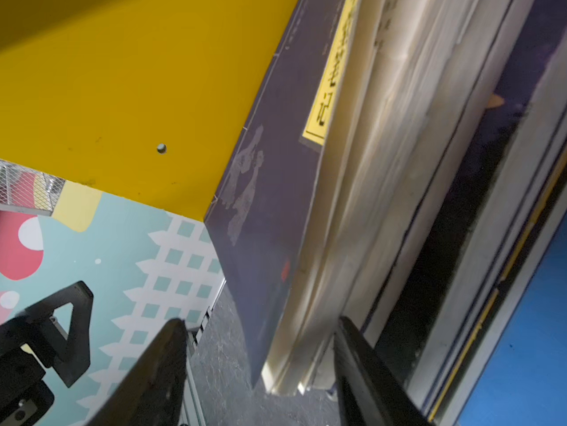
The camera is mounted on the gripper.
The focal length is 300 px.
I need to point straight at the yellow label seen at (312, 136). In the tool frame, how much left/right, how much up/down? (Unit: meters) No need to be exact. The in-plane displacement from the gripper axis to the yellow label seen at (312, 136) amounts to 0.02 meters right and 0.04 meters up.
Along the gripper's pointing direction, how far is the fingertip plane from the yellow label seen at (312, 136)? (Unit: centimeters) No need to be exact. Along the gripper's pointing direction, the yellow label seen at (312, 136) lies ahead of the fingertips by 5 centimeters.
